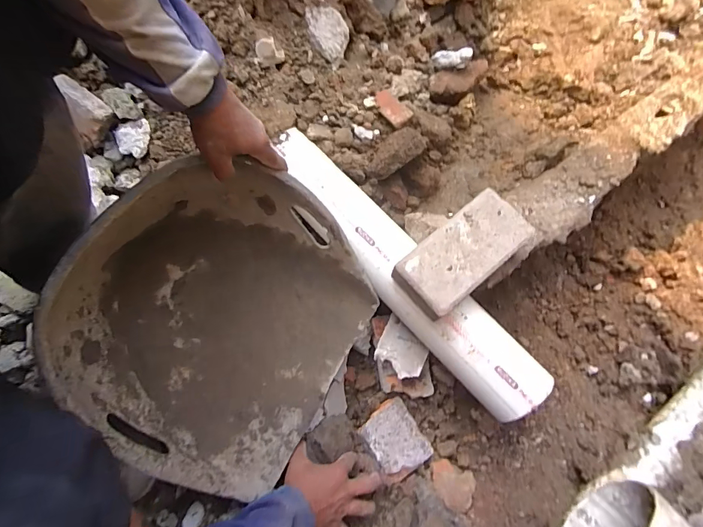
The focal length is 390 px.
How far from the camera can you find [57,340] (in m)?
0.409

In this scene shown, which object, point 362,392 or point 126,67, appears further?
point 362,392

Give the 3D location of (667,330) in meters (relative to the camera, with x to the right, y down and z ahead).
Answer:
(0.668, 0.142, 0.828)

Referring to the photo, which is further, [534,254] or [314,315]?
[534,254]

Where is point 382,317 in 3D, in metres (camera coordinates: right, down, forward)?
(0.061, 0.106, 0.767)

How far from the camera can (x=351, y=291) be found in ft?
2.207

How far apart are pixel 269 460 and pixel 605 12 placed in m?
1.126

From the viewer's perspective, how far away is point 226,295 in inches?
23.42

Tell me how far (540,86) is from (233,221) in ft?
2.410

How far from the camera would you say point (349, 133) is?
2.582 feet

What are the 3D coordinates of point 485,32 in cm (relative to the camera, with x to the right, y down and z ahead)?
(30.5, -52.8, 89.5)

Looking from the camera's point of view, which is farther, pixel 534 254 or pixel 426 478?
pixel 534 254

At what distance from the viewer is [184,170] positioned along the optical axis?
46.1 centimetres

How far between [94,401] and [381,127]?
655 millimetres

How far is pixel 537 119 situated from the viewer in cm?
85.8

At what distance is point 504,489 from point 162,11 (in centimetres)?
82.9

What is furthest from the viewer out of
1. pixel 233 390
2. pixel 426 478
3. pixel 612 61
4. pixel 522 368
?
pixel 612 61

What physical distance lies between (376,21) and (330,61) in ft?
0.499

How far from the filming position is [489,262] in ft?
1.949

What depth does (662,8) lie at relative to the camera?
2.921 ft

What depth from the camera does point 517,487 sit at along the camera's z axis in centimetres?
69.0

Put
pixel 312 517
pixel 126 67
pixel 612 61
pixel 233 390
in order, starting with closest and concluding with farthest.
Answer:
1. pixel 126 67
2. pixel 312 517
3. pixel 233 390
4. pixel 612 61

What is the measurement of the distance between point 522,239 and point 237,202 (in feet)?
1.435
